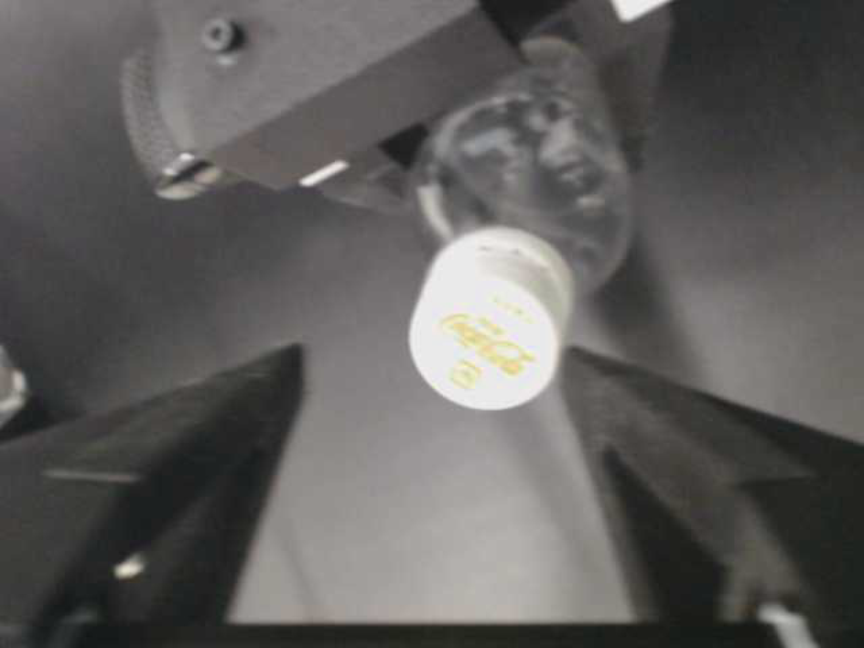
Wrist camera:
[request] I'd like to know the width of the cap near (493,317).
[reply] 3.1 cm.
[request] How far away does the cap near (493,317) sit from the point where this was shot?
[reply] 16.9 cm.
